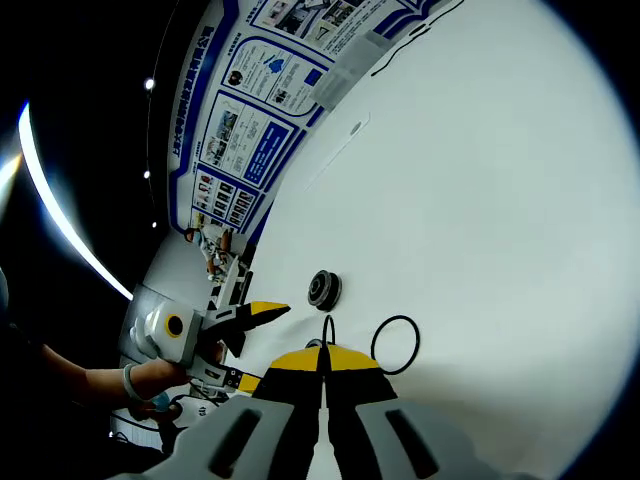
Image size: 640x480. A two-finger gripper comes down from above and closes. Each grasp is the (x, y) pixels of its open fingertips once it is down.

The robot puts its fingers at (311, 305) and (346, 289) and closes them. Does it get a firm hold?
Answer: Yes

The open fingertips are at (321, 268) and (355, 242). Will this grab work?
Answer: No

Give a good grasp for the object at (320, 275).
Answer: [[318, 318], [338, 265]]

